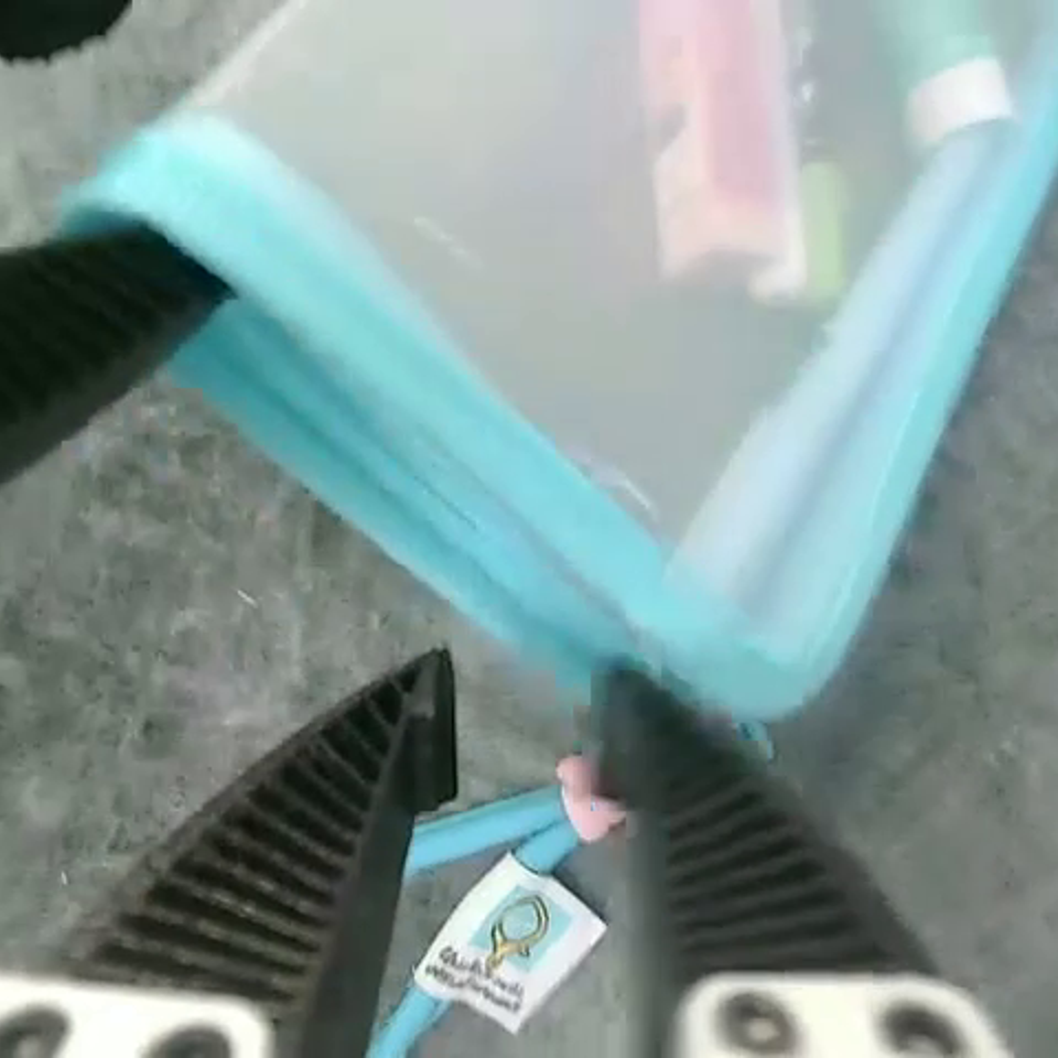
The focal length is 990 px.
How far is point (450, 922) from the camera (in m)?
0.199
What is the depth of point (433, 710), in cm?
12.1
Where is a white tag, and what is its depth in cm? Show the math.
Location: (523, 931)
Edges: (460, 1001), (561, 885)
Size in pixels = √((561 − 460)² + (1001 − 885)²) = 154 px
Real size ≈ 3.0 cm
Depth = focal length × real size / size in pixels = 990 × 3.0 / 154 = 19.3 cm
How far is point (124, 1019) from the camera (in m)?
0.071
